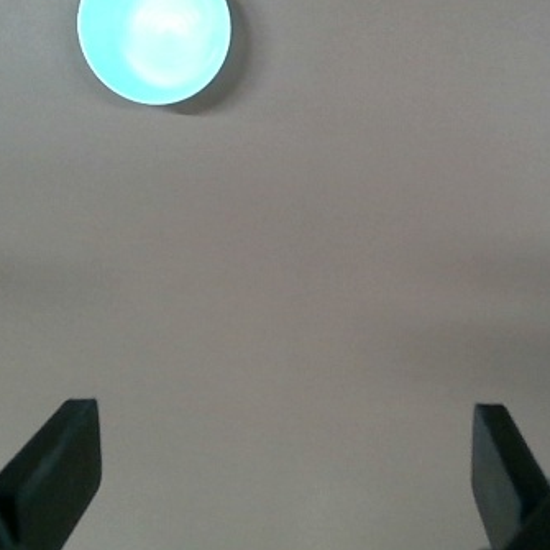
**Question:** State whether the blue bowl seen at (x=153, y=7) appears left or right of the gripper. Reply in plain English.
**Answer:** Horizontally, the blue bowl seen at (x=153, y=7) is offset from the gripper to the left.

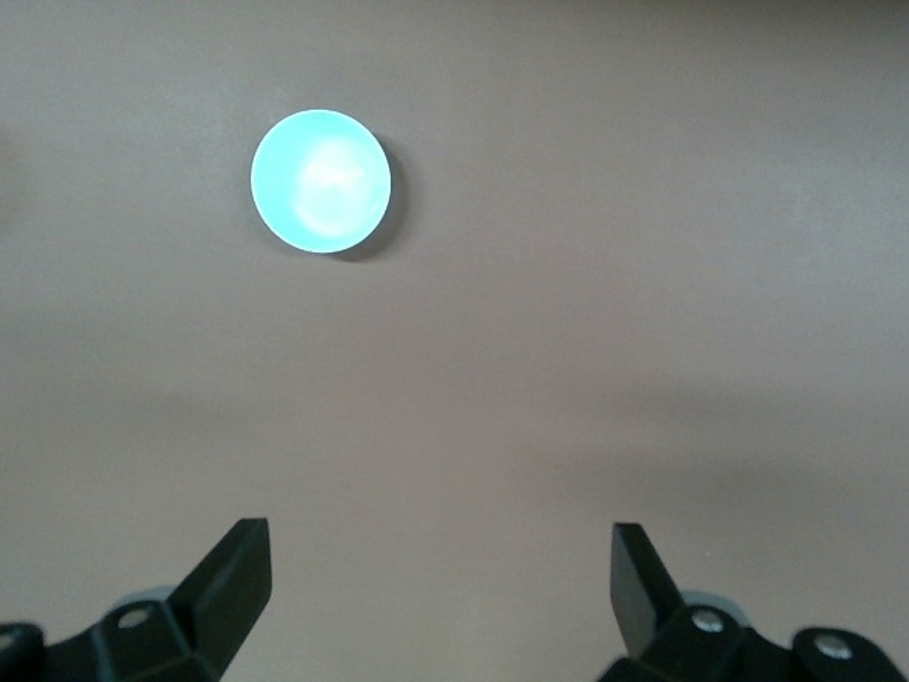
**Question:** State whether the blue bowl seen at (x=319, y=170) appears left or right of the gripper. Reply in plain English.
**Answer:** Horizontally, the blue bowl seen at (x=319, y=170) is offset from the gripper to the left.

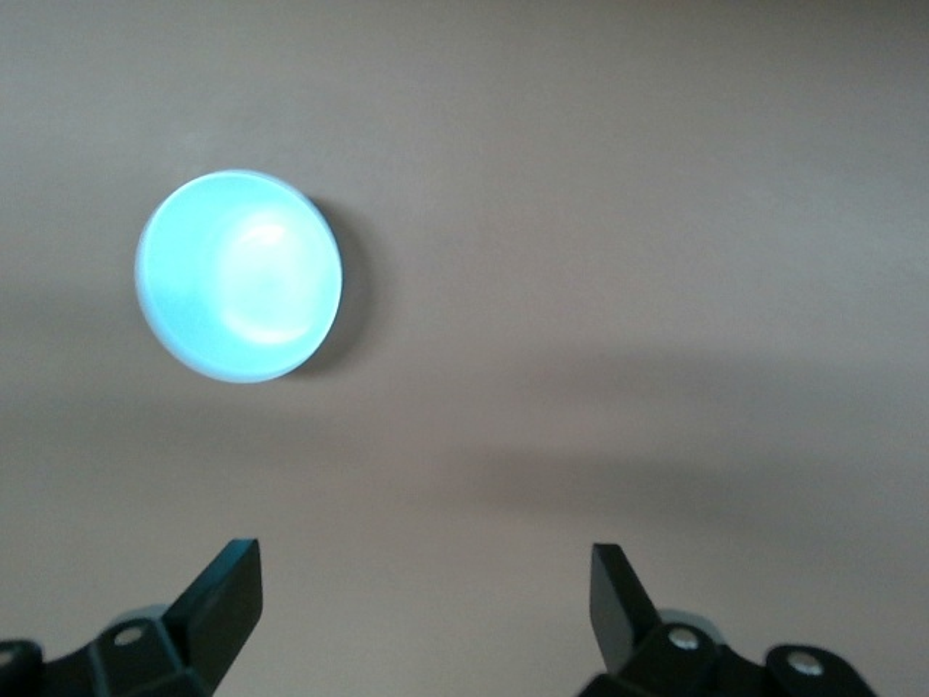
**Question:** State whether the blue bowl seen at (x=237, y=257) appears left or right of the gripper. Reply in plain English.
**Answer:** Horizontally, the blue bowl seen at (x=237, y=257) is offset from the gripper to the left.

